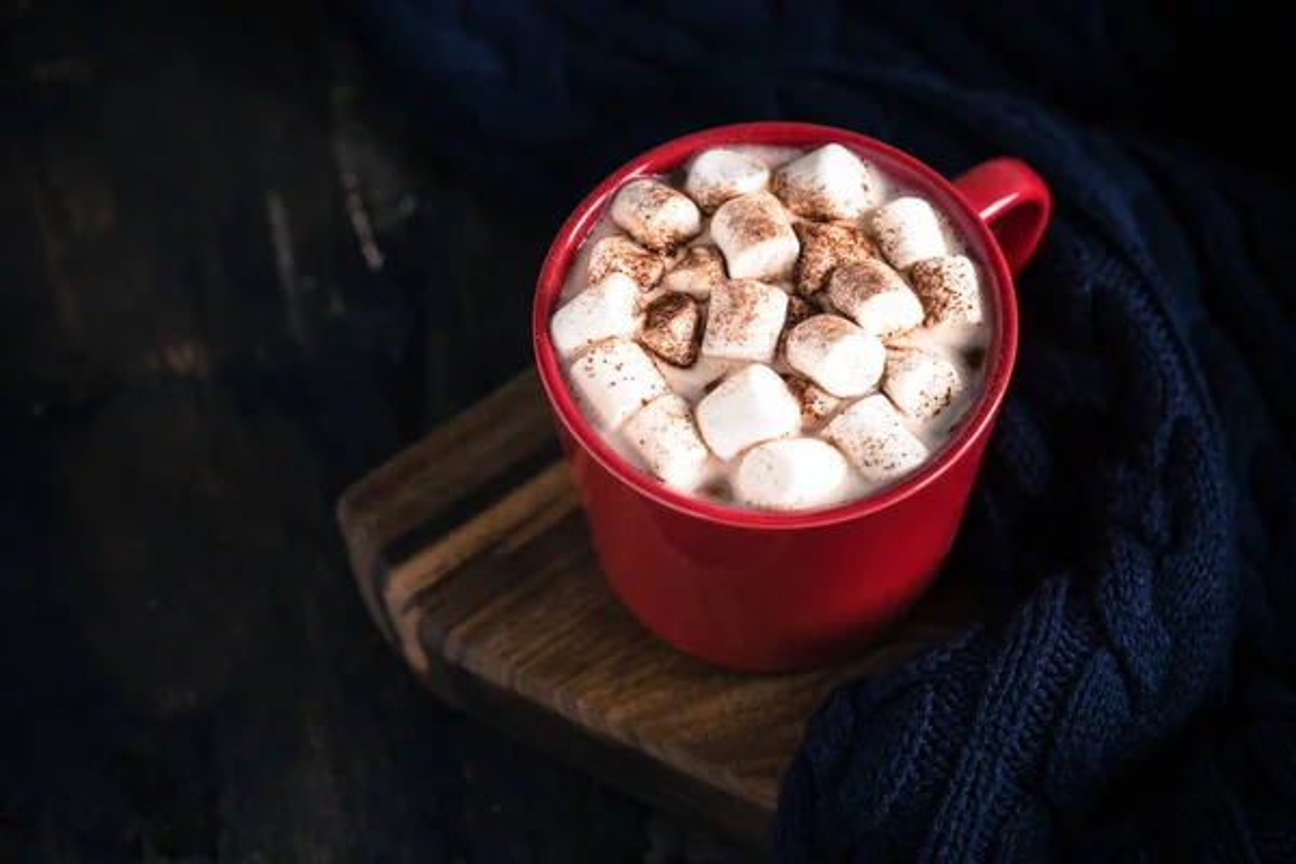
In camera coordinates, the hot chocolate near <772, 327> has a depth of 42 cm.
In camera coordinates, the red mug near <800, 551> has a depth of 42 cm.
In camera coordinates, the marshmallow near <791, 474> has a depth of 40 cm.
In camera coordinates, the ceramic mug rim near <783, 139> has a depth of 45 cm.
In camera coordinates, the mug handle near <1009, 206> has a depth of 45 cm.
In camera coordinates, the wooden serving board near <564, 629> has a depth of 49 cm.
